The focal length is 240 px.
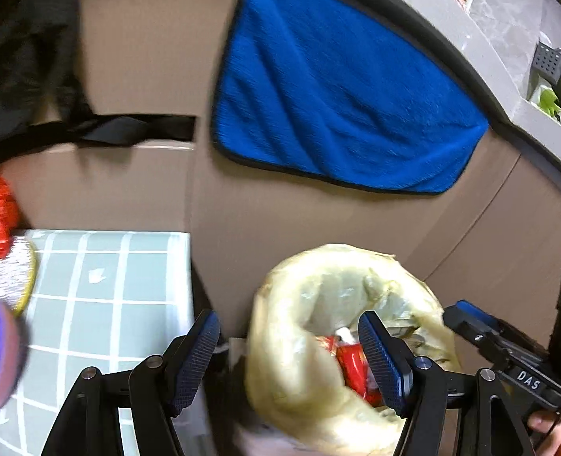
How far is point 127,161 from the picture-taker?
0.179m

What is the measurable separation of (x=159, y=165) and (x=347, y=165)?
0.180 metres

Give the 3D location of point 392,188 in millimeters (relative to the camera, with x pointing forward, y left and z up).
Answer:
(273, -136, 50)

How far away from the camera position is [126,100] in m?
0.145

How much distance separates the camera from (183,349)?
0.249 feet

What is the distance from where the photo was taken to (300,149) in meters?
0.211

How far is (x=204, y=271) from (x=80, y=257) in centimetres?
16.1

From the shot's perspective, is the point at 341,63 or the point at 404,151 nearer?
the point at 341,63

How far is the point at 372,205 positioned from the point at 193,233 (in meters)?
0.224

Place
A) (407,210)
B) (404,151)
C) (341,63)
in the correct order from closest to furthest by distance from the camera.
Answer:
(341,63), (404,151), (407,210)

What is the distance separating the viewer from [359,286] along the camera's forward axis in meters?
0.302

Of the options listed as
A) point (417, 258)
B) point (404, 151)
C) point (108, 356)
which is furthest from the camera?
point (417, 258)

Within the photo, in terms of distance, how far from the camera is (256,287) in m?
0.354

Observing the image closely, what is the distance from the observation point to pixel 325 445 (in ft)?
0.428

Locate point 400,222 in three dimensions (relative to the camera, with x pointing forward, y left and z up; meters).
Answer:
(0.351, -0.189, 0.011)

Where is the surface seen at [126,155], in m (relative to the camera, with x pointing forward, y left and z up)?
(0.175, 0.134, 0.066)

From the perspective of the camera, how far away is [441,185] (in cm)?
30.1

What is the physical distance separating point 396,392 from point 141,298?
19.4 centimetres

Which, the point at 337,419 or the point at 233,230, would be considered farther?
the point at 233,230

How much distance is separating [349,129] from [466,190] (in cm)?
28.1

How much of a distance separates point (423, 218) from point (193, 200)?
1.162 ft

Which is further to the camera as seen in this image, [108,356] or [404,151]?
[404,151]

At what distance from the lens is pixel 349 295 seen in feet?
1.001
